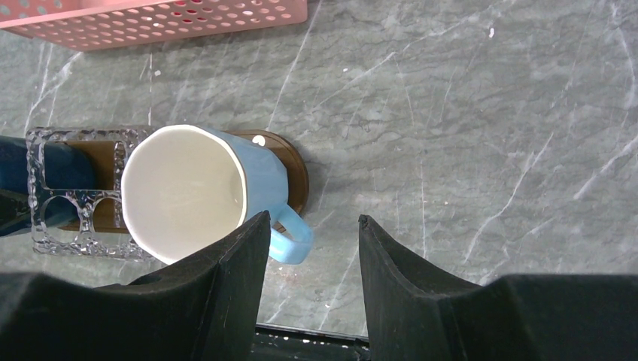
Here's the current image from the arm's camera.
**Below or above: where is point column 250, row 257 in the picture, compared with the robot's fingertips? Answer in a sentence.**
In the picture, point column 250, row 257 is below the robot's fingertips.

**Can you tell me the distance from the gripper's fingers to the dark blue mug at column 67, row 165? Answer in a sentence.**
The fingertips are 10.4 inches from the dark blue mug at column 67, row 165.

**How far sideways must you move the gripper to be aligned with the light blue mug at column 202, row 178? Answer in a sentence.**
That's 3.5 inches left.

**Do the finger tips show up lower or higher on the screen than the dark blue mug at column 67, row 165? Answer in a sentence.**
In the picture, the finger tips appear lower than the dark blue mug at column 67, row 165.

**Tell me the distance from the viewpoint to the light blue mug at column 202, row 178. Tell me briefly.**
Roughly 9.8 inches from the viewpoint.

